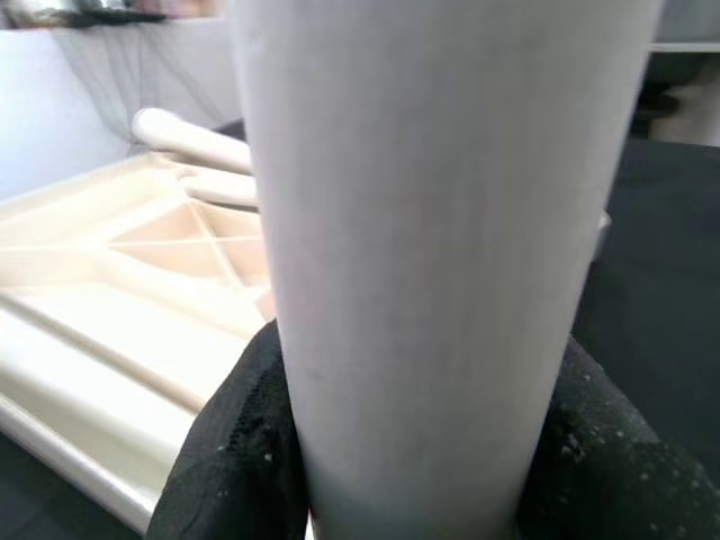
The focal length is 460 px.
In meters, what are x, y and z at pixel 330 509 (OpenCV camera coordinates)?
(-0.004, 0.034, 0.064)

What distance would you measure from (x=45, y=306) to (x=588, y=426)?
26.6 centimetres

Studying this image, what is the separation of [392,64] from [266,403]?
0.05 meters

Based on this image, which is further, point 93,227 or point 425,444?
point 93,227

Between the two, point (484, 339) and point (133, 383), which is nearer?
point (484, 339)

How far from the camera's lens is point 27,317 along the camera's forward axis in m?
0.23

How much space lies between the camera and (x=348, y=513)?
0.202 feet

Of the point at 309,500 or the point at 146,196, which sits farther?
the point at 146,196

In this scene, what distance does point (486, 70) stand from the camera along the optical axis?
0.04m

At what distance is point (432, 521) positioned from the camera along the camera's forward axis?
5.9 cm

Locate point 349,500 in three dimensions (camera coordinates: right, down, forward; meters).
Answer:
(-0.001, 0.031, 0.060)

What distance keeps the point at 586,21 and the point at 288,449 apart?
0.06 meters

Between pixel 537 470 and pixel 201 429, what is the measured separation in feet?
0.15

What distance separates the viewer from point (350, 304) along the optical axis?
0.171 feet

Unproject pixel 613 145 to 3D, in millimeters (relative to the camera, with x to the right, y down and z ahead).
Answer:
(28, -13, 50)

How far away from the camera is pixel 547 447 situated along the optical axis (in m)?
0.06

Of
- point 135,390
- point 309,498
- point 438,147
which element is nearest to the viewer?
point 438,147

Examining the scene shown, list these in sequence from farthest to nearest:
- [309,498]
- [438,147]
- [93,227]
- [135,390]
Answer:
[93,227] → [135,390] → [309,498] → [438,147]

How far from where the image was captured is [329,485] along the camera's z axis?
6.2cm

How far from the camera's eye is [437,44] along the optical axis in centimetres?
4.4

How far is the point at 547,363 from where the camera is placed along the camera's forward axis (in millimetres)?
54

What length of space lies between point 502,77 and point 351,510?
55 mm

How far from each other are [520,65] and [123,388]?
0.631ft
